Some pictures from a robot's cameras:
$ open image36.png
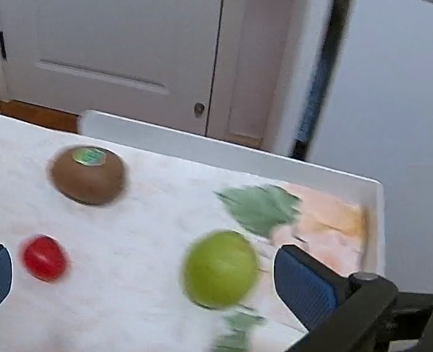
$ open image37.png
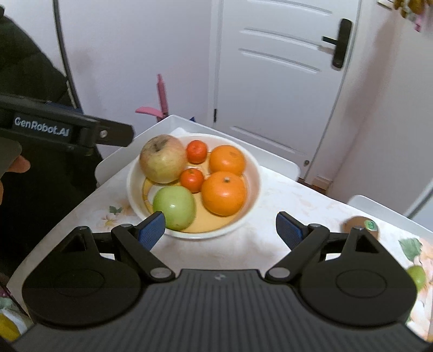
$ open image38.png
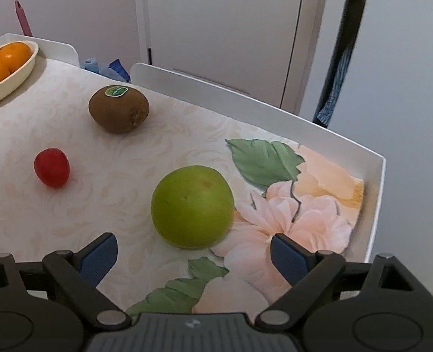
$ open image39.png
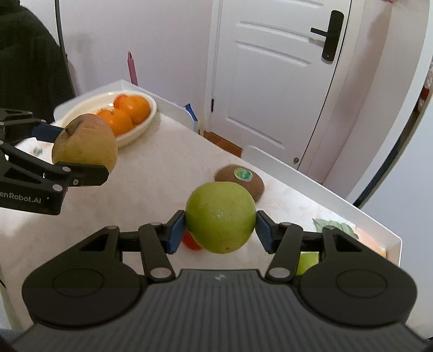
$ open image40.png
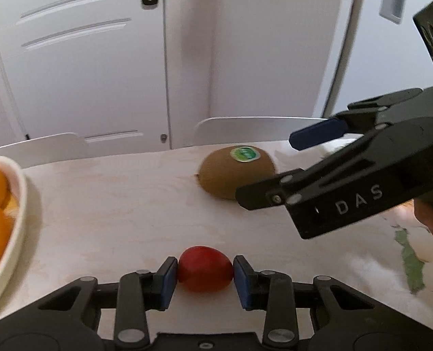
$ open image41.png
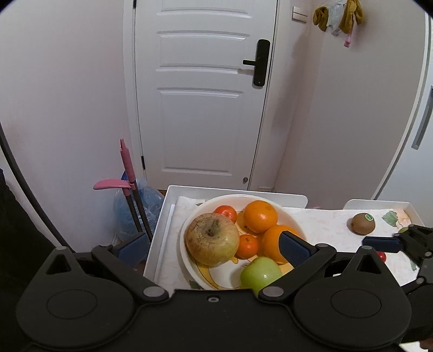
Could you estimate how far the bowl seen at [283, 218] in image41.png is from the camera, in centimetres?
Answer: 33.5 cm
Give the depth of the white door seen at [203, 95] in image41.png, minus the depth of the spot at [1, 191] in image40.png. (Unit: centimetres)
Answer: 89.1 cm
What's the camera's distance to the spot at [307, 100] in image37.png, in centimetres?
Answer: 102.9 cm
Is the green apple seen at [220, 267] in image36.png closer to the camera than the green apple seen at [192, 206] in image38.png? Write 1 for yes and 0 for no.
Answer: 0
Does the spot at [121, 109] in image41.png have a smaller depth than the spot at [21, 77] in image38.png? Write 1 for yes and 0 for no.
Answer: 0
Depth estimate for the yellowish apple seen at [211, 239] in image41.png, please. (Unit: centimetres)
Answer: 24.4 cm
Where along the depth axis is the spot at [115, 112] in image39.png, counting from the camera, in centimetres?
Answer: 28.5 cm
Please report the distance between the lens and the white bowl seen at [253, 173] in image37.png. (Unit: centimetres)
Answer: 30.7 cm
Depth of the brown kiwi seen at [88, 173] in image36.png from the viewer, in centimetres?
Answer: 34.4 cm
